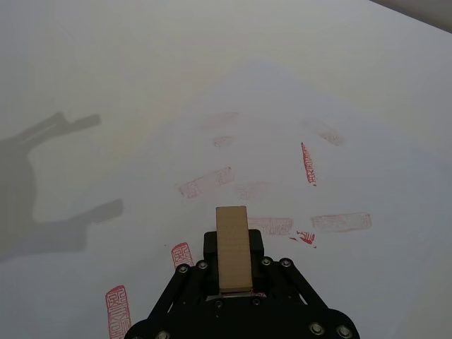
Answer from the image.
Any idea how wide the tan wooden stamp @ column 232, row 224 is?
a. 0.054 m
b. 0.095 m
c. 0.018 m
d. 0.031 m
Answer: c
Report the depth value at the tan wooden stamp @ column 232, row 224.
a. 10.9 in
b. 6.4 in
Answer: b
